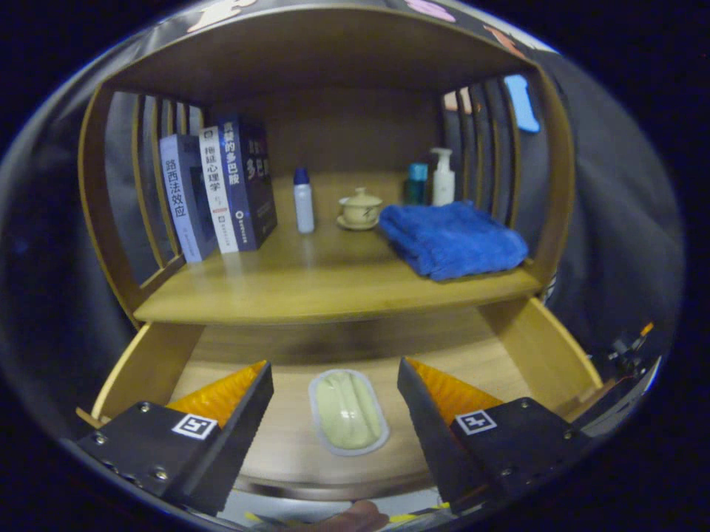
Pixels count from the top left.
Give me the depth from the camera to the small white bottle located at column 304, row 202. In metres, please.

0.408

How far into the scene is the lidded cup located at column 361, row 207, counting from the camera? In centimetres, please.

41.0

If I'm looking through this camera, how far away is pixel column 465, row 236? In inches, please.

10.8

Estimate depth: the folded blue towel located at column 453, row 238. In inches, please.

10.5

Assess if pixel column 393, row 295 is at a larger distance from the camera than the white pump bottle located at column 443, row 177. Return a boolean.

false

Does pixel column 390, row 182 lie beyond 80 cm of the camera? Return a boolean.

false

